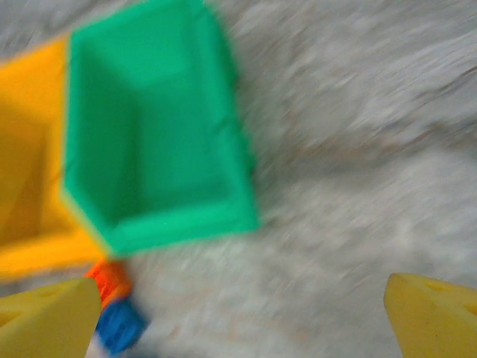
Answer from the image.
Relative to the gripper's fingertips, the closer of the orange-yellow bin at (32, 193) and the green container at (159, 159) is the green container.
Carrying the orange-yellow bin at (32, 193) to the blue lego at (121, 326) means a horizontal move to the right in the frame.
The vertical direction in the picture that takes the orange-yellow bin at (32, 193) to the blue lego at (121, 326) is down.
